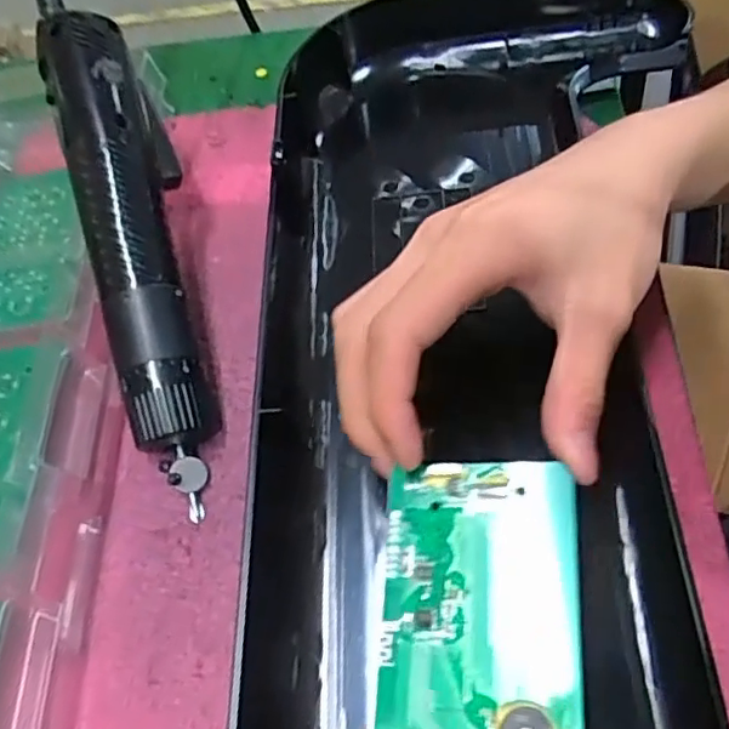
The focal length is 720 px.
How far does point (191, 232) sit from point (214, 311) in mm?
52

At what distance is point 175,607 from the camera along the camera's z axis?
10.74 inches

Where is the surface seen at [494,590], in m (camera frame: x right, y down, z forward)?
(0.040, 0.070, 0.218)

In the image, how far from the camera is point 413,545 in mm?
228

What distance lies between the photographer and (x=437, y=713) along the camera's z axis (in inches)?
8.08

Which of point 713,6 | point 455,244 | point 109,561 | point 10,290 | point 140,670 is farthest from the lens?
point 713,6

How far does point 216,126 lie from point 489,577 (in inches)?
11.86

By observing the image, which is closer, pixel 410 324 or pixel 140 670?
pixel 410 324

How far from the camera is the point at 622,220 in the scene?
235 millimetres

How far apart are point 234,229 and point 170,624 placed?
0.191m

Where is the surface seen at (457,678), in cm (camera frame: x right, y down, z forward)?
(2.8, 9.2, 20.7)

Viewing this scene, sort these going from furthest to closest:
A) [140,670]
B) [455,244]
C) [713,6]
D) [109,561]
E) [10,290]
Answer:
[713,6]
[10,290]
[109,561]
[140,670]
[455,244]

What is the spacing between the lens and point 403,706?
0.209m

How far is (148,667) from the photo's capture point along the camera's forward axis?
10.31 inches

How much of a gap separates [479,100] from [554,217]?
0.193m

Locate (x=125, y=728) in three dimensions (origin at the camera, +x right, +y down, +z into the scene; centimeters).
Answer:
(-8.2, 12.5, 25.2)

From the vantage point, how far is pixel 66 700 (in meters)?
0.259

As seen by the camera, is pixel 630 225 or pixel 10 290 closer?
pixel 630 225

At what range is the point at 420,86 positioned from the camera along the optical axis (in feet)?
1.303

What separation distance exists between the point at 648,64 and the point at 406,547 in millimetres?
279

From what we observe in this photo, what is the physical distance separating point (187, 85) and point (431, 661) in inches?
14.54

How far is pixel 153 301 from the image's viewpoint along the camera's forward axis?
0.983 ft
